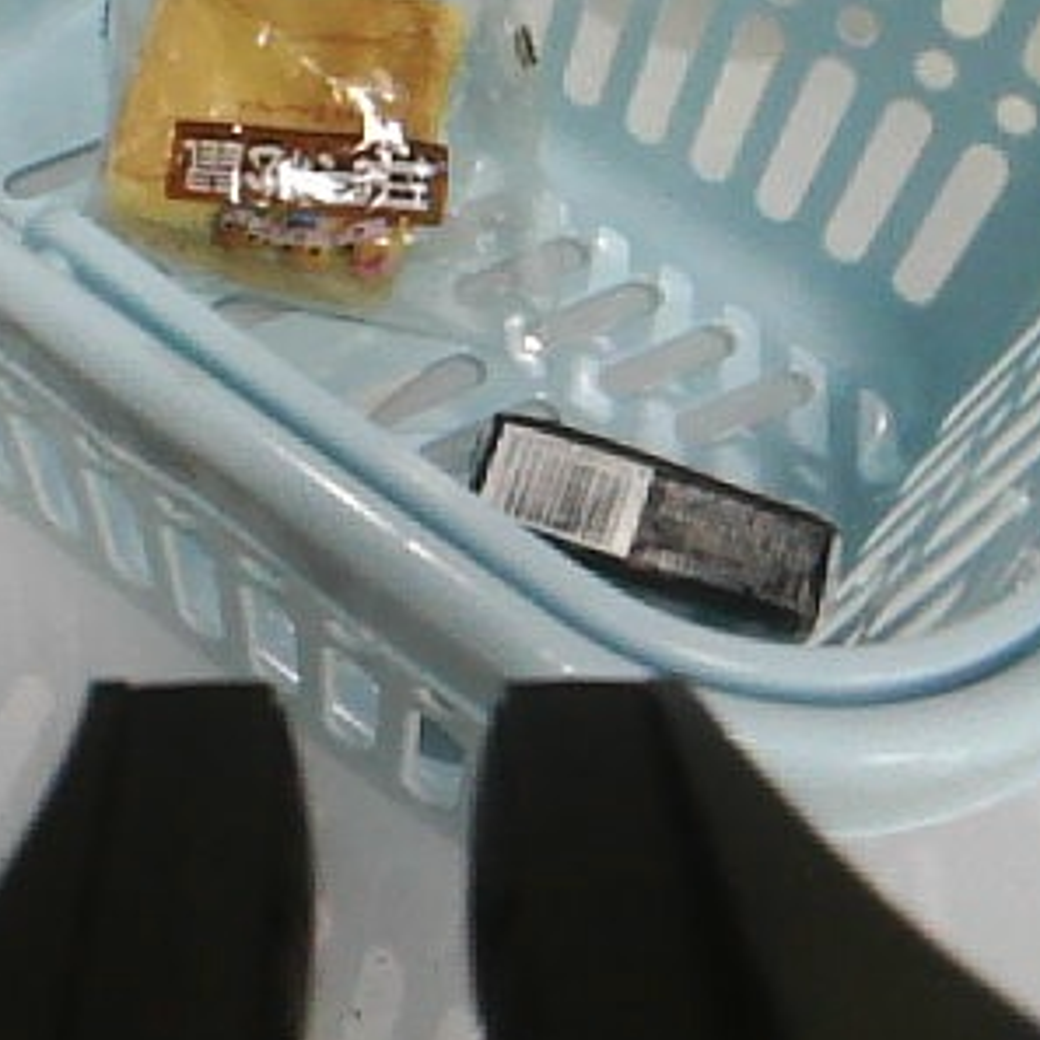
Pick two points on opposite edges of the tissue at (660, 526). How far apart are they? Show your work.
Real span: about 7.3 cm
Edge pixels: (478, 463), (828, 586)
Span in pixels = sqrt((828 - 478)^2 + (586 - 463)^2) = 371 px
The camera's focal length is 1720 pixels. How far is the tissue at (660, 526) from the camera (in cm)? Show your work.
Depth = focal length * real span / span in pixels = 1720 * 7.3 / 371 = 33.8 cm
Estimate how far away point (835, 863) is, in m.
0.088
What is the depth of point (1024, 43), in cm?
34.8
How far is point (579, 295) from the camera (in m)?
0.436
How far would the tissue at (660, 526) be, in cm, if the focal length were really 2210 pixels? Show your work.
Depth = focal length * real span / span in pixels = 2210 * 7.3 / 371 = 43.5 cm
